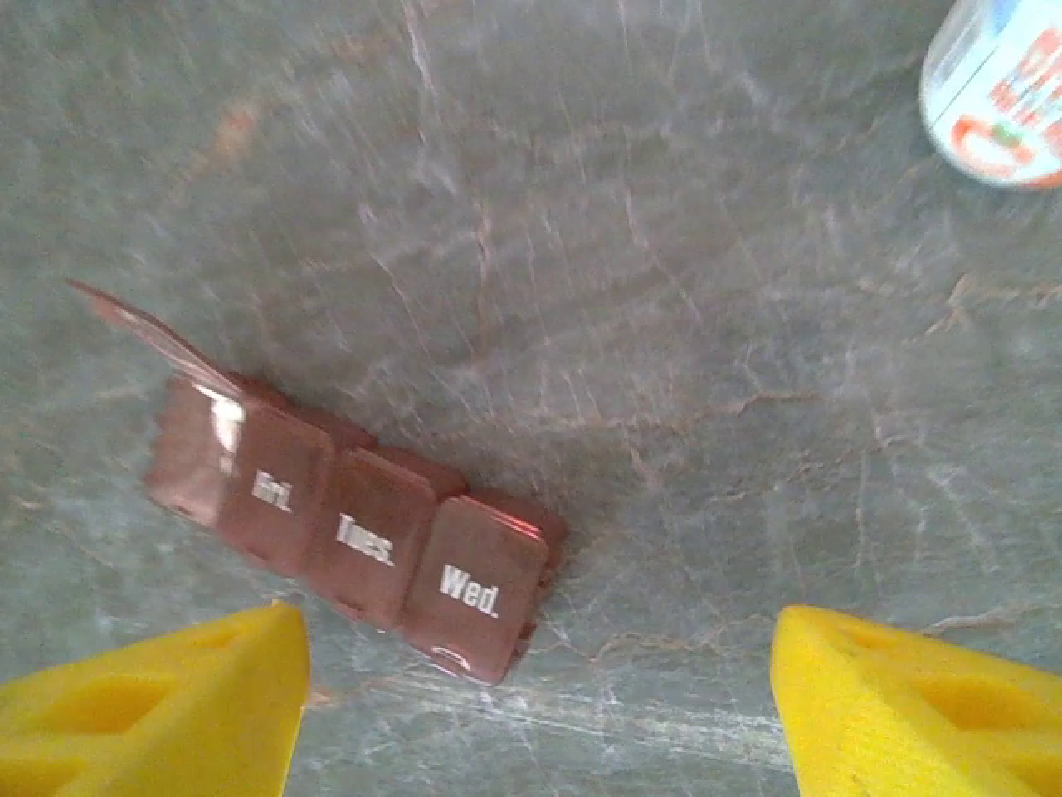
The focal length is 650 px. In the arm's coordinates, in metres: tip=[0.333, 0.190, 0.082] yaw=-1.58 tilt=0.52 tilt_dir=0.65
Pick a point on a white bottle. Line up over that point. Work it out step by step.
White bottle: at (1001, 90)
Spot straight below the gripper: (632, 524)
Offset right in the picture ~ 0.065 m
Offset up in the picture ~ 0.084 m
Picture right, in the arm's axes = (cos(yaw), sin(yaw)) = (cos(-1.58), sin(-1.58)) = (-0.009, -1.000)
Picture up, in the arm's axes = (-sin(yaw), cos(yaw)) = (1.000, -0.009)
Move = offset right * picture right + offset up * picture up = 0.065 * (-0.009, -1.000) + 0.084 * (1.000, -0.009) = (0.083, -0.066) m
New position = tip + move = (0.333, 0.190) + (0.083, -0.066) = (0.416, 0.124) m
Distance to move = sqrt(0.083**2 + (-0.066)**2) = 0.106 m
Lined up to begin with (within 0.02 m)? 0.106 >= 0.02, so no
